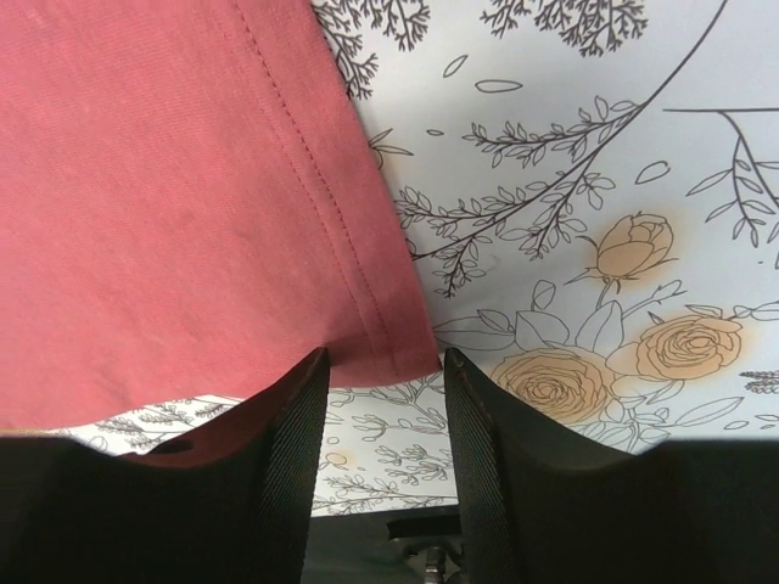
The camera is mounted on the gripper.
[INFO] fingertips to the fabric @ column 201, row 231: 6.6 centimetres
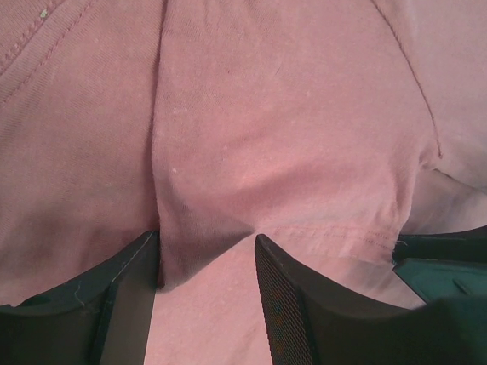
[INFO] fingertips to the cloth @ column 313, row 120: 8.4 centimetres
